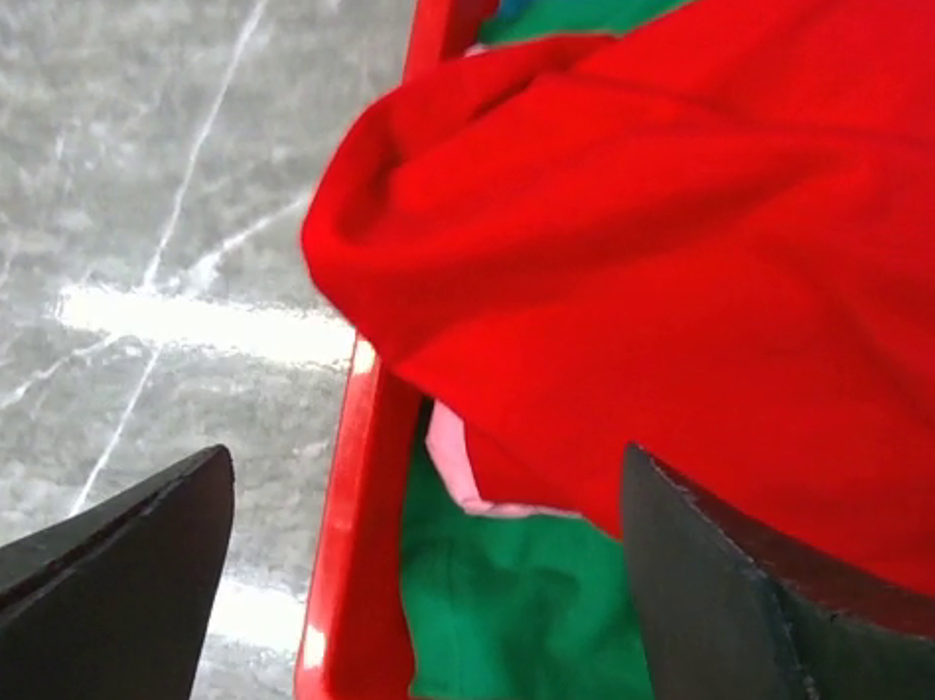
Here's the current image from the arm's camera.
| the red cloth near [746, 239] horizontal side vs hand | right |
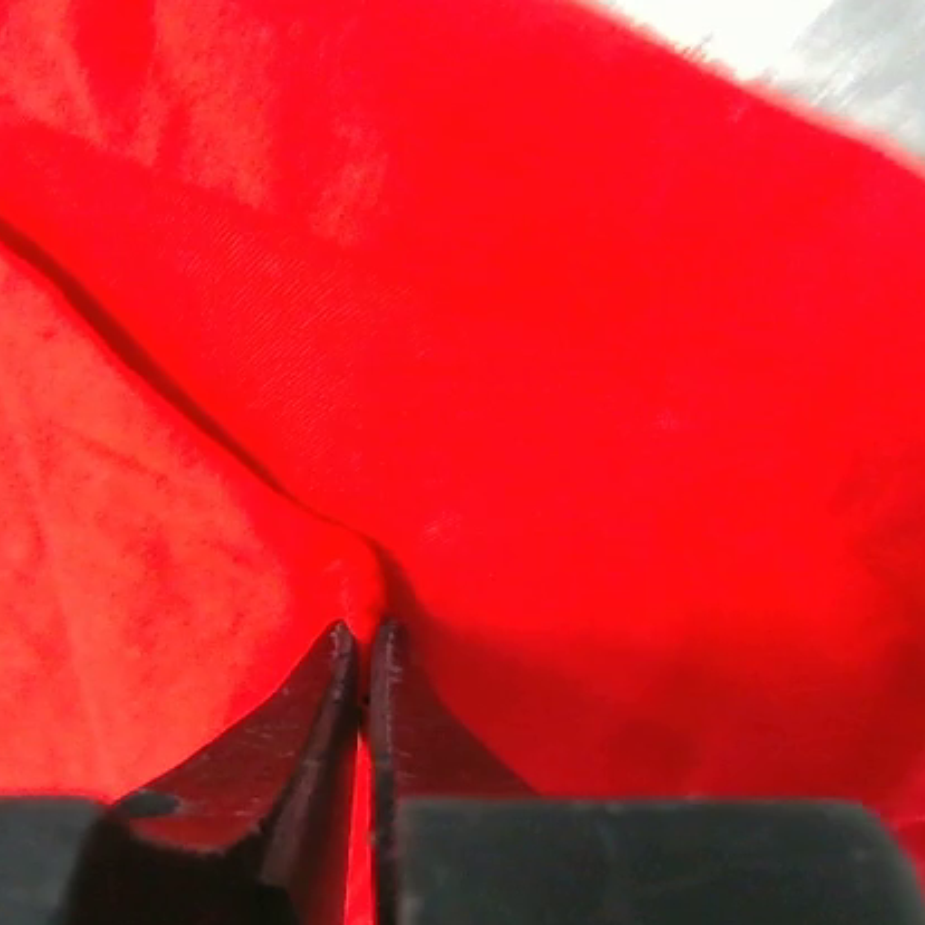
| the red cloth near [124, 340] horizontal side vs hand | left |
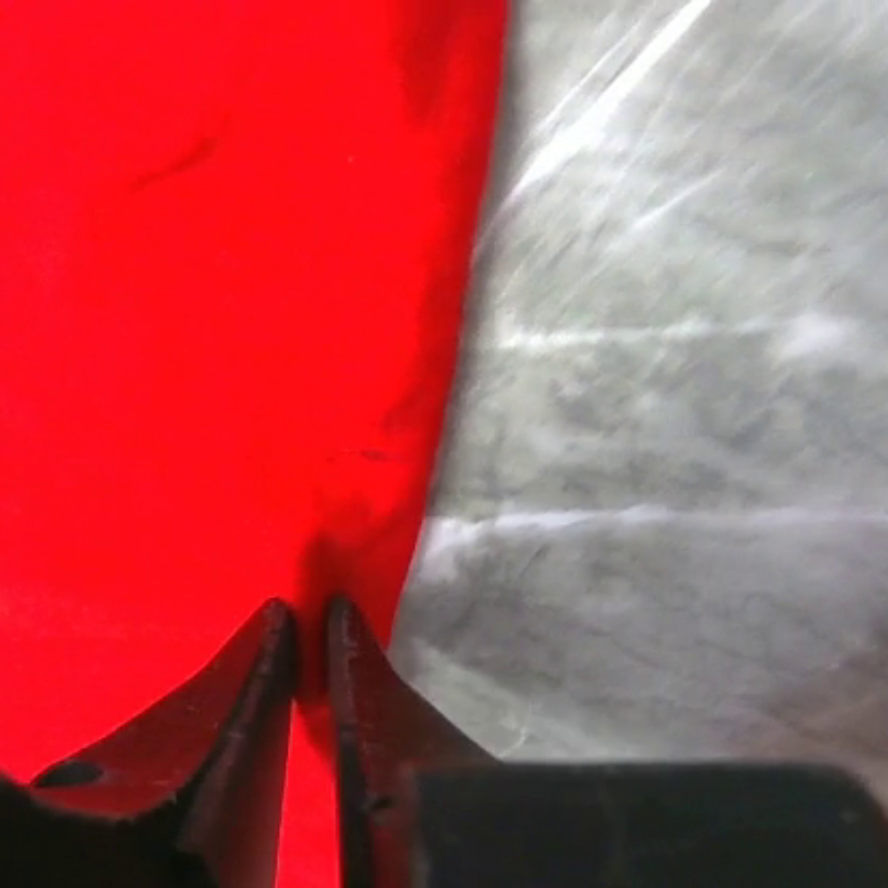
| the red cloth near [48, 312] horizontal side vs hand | left |
